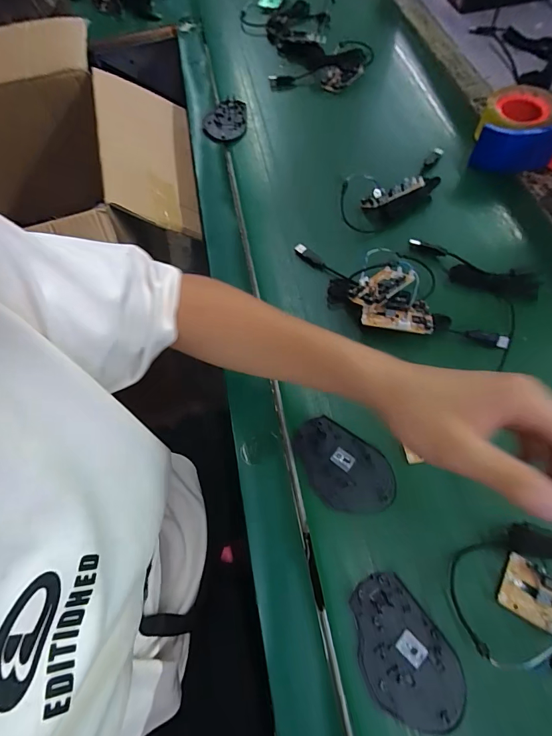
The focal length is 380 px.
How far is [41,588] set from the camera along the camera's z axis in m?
0.217

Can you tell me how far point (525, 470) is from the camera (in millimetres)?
209

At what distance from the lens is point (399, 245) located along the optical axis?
0.523 m

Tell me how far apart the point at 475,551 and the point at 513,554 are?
0.032 meters

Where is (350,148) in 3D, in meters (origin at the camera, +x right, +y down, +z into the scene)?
(0.135, -0.401, 0.692)

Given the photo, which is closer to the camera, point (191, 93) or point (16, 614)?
point (16, 614)

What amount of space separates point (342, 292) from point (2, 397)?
375 mm

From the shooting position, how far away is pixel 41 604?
218mm

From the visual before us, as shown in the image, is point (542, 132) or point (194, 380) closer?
point (542, 132)

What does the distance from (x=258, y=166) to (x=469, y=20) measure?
1.862 ft

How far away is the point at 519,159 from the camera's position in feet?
1.843

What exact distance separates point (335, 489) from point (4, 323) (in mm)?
312

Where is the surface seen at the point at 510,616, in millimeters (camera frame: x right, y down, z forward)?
(201, 213, 336)

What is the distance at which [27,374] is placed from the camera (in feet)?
0.687

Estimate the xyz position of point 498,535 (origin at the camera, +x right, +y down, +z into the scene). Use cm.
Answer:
(20.6, 15.4, 36.1)

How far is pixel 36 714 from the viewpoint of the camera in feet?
0.676

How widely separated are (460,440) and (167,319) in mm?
243

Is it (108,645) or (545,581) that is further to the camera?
(545,581)

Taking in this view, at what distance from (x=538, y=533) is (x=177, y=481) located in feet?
1.316

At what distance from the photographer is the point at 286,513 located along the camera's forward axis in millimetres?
389

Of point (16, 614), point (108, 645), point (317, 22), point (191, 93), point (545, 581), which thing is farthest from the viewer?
point (317, 22)

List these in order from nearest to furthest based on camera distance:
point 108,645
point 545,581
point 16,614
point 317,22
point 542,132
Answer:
point 16,614 < point 108,645 < point 545,581 < point 542,132 < point 317,22

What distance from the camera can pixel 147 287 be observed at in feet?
1.027
